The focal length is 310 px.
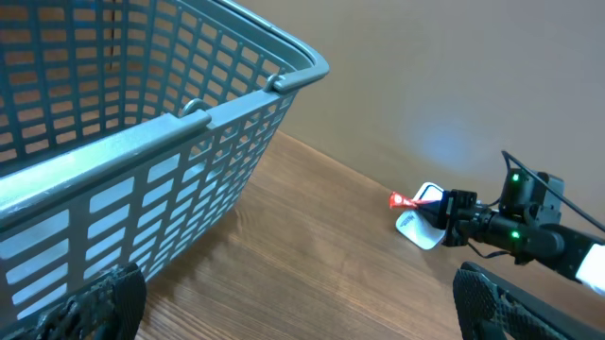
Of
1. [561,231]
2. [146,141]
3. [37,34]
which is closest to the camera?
[146,141]

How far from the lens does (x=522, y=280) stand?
69.2 cm

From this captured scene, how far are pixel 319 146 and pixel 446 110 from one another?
29.5cm

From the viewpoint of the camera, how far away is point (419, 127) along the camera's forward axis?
0.675 metres

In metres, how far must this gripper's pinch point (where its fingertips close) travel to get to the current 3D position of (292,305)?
0.356

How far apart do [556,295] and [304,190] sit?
0.638 meters

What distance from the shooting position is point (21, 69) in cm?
33.1

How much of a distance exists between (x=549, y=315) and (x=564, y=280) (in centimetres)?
96.6

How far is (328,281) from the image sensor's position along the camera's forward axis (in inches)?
18.65

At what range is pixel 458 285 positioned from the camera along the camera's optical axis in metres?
0.093

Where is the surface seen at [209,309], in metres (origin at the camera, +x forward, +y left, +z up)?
(0.368, 0.113, -0.167)

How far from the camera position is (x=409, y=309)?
497mm

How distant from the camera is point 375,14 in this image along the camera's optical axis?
23.10 inches

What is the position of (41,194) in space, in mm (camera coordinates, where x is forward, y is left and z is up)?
(98, 84, -7)

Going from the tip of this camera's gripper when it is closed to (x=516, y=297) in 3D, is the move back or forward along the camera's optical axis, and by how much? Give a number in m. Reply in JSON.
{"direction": "back", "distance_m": 0.026}

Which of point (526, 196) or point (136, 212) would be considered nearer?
point (136, 212)

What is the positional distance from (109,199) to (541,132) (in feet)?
2.443

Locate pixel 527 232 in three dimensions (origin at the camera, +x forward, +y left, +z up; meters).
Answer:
(0.418, -0.308, -0.085)

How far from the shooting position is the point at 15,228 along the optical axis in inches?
3.77

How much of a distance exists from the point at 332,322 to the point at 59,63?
0.477 meters

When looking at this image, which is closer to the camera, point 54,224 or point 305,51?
point 54,224

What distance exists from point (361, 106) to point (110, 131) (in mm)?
488

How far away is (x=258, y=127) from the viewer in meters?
0.305

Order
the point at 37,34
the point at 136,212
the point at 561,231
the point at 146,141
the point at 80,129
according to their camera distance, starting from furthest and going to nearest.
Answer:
the point at 80,129, the point at 561,231, the point at 37,34, the point at 136,212, the point at 146,141

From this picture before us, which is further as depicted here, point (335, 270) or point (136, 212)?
point (335, 270)

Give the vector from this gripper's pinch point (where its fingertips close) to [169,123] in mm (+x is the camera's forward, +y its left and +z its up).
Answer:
(54, 64, 57)

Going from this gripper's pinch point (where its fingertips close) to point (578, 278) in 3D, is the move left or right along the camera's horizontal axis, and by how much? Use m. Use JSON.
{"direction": "right", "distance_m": 0.326}
